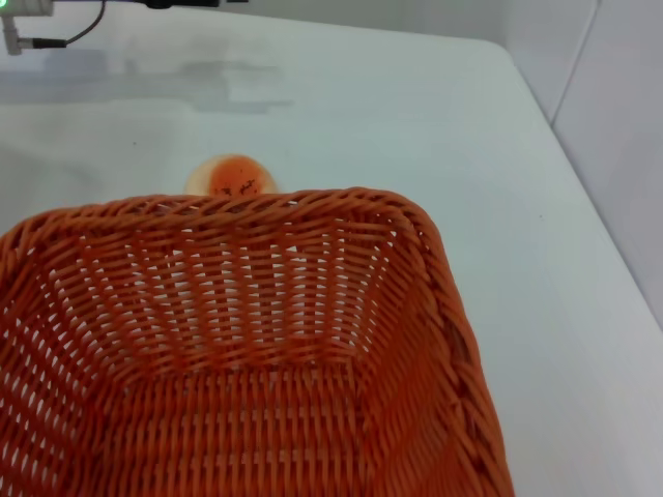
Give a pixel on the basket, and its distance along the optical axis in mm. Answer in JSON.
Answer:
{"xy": [248, 352], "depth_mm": 347}

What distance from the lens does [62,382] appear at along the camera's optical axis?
0.987 feet

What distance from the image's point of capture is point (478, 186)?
1.689 ft

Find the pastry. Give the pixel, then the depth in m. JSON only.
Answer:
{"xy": [233, 175], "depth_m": 0.418}

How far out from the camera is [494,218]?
1.596 ft

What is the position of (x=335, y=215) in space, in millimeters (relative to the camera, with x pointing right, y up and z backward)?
(-2, 16, -302)

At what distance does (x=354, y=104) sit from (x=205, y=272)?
325mm

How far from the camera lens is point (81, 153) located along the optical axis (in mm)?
481

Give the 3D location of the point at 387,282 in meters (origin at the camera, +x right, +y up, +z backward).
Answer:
(0.025, -0.016, -0.314)

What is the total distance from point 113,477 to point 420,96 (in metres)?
0.445

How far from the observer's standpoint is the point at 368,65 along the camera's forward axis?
0.644 metres

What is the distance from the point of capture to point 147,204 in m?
0.290

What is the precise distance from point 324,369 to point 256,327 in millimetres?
48

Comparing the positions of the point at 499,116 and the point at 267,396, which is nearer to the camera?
the point at 267,396

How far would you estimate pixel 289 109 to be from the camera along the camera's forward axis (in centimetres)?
56.6

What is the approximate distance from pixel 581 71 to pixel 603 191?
11.4 centimetres

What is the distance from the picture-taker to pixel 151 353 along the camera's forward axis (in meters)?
0.334

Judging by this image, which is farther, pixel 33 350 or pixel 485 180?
pixel 485 180
